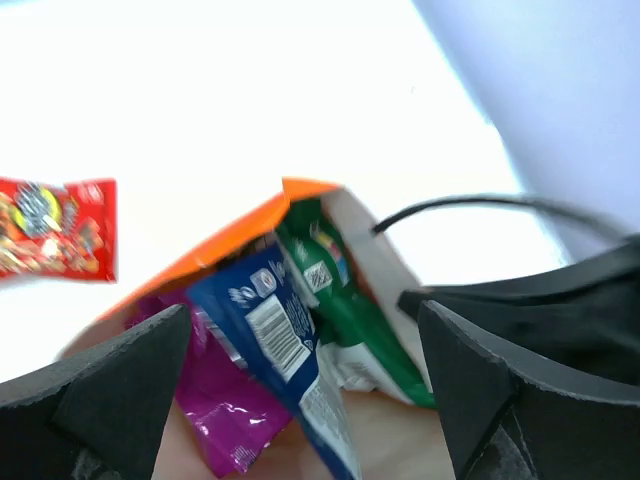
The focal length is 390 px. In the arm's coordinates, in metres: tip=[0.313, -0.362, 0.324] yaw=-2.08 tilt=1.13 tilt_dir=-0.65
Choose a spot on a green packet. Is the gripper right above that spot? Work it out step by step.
Green packet: at (358, 339)
Where the gripper would land: (275, 319)
Offset right in the image ≈ 0.064 m
Offset up in the image ≈ -0.010 m
Image right, in the arm's axes = (cos(yaw), sin(yaw)) = (cos(-2.08), sin(-2.08)) = (-0.487, -0.873)
Image up, in the arm's axes = (-sin(yaw), cos(yaw)) = (0.873, -0.487)
Move = offset right · image right + offset up · image up = 0.064 · (-0.487, -0.873) + (-0.010) · (0.873, -0.487) = (-0.040, -0.051) m
Target = tip + move = (0.313, -0.362) + (-0.040, -0.051) = (0.273, -0.413) m
Distance to move = √((-0.040)² + (-0.051)²) = 0.065 m
Lined up (within 0.02 m)? 0.065 ≥ 0.02, so no
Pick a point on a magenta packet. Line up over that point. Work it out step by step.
Magenta packet: at (236, 417)
Where the gripper would land: (275, 319)
Offset right in the image ≈ -0.013 m
Offset up in the image ≈ -0.057 m
Image right, in the arm's axes = (cos(yaw), sin(yaw)) = (cos(-2.08), sin(-2.08)) = (-0.487, -0.873)
Image up, in the arm's axes = (-sin(yaw), cos(yaw)) = (0.873, -0.487)
Move = offset right · image right + offset up · image up = -0.013 · (-0.487, -0.873) + (-0.057) · (0.873, -0.487) = (-0.043, 0.039) m
Target = tip + move = (0.313, -0.362) + (-0.043, 0.039) = (0.270, -0.323) m
Distance to move = √((-0.043)² + 0.039²) = 0.058 m
Lined up before the move (within 0.02 m)? 0.058 ≥ 0.02, so no
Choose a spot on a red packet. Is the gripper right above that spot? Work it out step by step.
Red packet: at (56, 229)
Where the gripper would land: (275, 319)
Offset right in the image ≈ -0.182 m
Offset up in the image ≈ 0.096 m
Image right, in the arm's axes = (cos(yaw), sin(yaw)) = (cos(-2.08), sin(-2.08)) = (-0.487, -0.873)
Image up, in the arm's axes = (-sin(yaw), cos(yaw)) = (0.873, -0.487)
Move = offset right · image right + offset up · image up = -0.182 · (-0.487, -0.873) + 0.096 · (0.873, -0.487) = (0.172, 0.112) m
Target = tip + move = (0.313, -0.362) + (0.172, 0.112) = (0.485, -0.250) m
Distance to move = √(0.172² + 0.112²) = 0.205 m
Lined up (within 0.02 m)? 0.205 ≥ 0.02, so no
